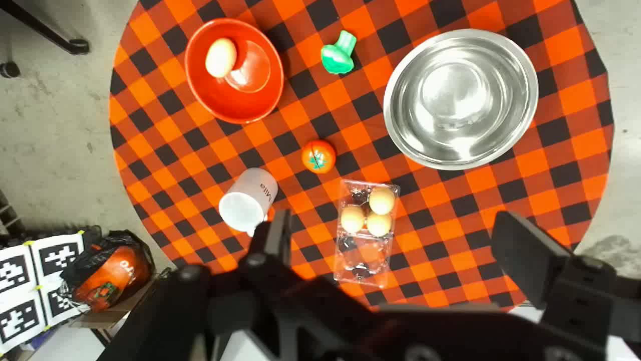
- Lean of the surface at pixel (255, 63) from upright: 89°
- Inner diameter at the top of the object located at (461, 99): 18.1cm
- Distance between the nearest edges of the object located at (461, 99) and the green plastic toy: 6.0cm
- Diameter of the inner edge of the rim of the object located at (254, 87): 14.7cm
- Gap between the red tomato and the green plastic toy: 11.7cm
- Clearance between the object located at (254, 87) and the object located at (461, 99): 15.8cm
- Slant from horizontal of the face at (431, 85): 2°
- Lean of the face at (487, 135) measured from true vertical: 28°
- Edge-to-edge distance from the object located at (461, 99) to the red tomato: 11.1cm
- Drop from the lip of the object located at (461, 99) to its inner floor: 7.5cm
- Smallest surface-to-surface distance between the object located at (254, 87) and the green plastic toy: 6.6cm
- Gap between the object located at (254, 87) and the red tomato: 8.2cm
